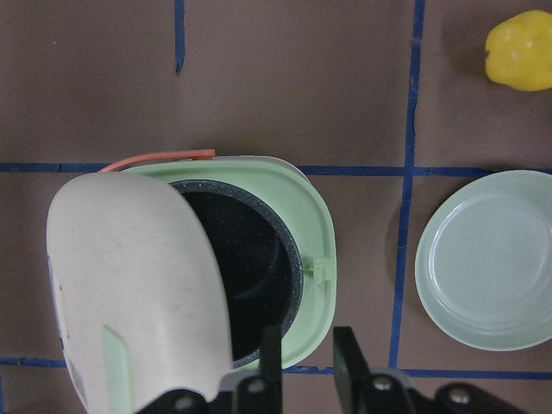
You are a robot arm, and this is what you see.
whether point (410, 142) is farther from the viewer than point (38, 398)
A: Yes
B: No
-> B
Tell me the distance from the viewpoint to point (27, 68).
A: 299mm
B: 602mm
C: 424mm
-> C
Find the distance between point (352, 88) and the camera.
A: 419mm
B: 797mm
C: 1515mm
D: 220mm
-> A
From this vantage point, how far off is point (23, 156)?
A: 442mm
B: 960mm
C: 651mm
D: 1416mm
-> A
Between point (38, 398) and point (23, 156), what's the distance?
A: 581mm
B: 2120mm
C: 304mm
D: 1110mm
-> C
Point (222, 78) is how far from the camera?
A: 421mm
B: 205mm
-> A
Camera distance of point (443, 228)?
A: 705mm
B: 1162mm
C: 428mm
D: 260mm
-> C
